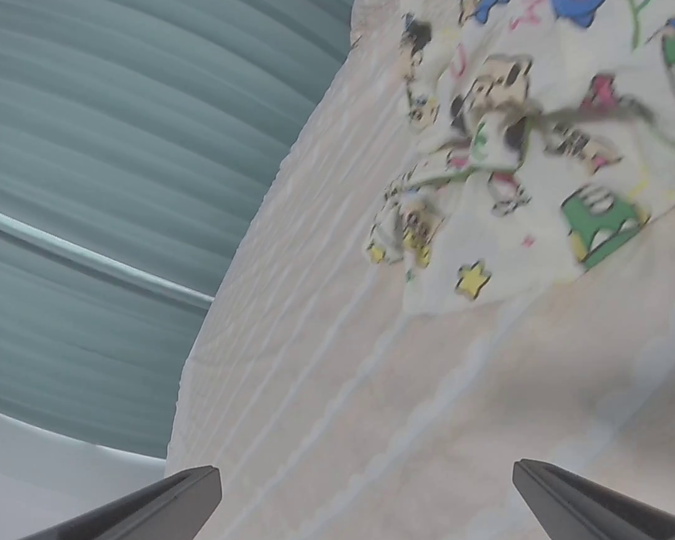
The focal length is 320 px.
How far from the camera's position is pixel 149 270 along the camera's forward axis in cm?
146.7

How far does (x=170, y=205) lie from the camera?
136.4 centimetres

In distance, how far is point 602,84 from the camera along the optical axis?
103 mm

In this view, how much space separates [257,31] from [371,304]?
134.9 centimetres

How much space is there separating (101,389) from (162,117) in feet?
5.353

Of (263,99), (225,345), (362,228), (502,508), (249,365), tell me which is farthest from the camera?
(263,99)

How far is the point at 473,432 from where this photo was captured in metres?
0.154

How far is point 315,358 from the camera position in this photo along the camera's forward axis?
1.128ft

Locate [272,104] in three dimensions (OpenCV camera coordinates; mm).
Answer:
(-275, -697, 1287)

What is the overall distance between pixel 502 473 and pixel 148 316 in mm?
1813

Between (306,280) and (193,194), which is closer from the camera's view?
(306,280)

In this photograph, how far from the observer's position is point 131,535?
46 millimetres

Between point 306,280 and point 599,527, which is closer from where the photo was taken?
point 599,527

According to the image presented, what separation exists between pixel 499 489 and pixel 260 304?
54.4 centimetres

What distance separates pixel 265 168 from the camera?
140.5cm

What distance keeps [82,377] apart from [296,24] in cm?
218.2

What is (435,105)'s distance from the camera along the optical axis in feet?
0.756

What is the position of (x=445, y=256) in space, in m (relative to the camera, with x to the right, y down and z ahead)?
(0.069, -0.010, 0.200)

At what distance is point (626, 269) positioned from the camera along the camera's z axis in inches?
4.68

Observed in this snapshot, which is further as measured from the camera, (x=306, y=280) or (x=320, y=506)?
(x=306, y=280)

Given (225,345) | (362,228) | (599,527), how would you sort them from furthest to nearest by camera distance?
1. (225,345)
2. (362,228)
3. (599,527)

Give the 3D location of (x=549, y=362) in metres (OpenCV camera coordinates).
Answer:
(0.105, 0.044, 0.136)

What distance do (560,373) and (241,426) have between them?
0.466 meters
